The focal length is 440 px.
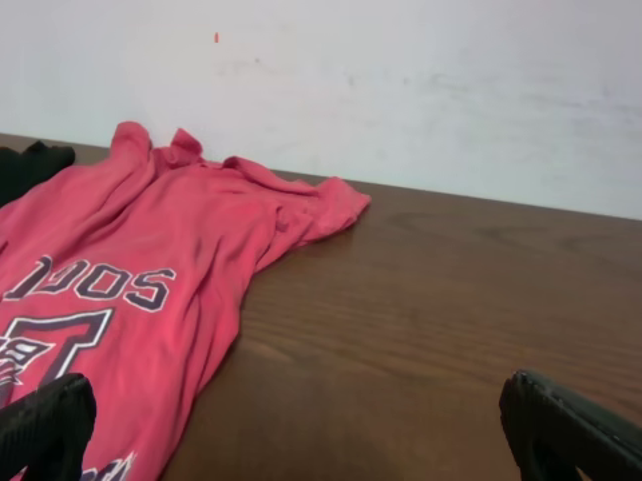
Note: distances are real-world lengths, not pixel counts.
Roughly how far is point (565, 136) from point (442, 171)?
160 millimetres

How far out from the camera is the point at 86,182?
17.86 inches

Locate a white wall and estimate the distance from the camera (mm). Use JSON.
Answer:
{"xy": [404, 80], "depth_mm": 558}

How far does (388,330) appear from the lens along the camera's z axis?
0.359 m

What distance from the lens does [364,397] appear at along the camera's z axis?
0.297m

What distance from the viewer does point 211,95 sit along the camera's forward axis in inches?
22.89

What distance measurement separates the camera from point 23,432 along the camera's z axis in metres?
0.071

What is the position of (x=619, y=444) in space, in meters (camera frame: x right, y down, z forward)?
(0.045, 0.031, 0.067)

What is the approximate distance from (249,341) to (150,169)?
27.7 cm

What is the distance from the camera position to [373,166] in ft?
2.029

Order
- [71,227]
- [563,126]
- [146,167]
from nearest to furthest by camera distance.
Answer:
[71,227] → [146,167] → [563,126]

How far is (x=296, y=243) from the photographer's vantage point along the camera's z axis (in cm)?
45.0

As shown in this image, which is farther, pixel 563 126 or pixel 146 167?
pixel 563 126

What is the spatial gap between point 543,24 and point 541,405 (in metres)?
0.563

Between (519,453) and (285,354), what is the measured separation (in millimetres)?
245

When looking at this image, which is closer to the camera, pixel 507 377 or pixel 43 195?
pixel 507 377

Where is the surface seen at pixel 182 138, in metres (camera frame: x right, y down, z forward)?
(-0.177, -0.130, 0.544)

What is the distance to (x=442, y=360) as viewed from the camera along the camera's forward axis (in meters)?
0.337
